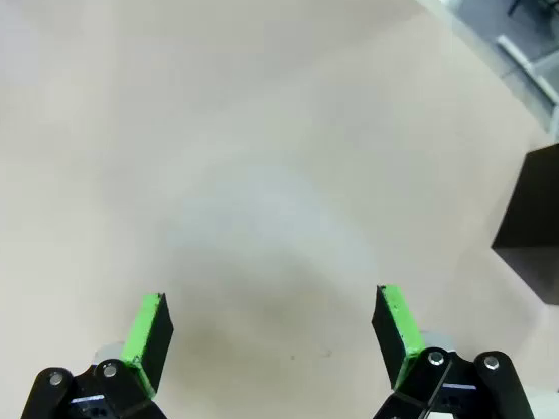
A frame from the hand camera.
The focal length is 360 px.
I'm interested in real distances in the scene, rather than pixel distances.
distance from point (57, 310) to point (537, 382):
45.5 centimetres
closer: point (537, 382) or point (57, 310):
Point (57, 310)
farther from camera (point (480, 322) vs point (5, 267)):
Point (480, 322)
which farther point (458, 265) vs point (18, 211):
Point (458, 265)
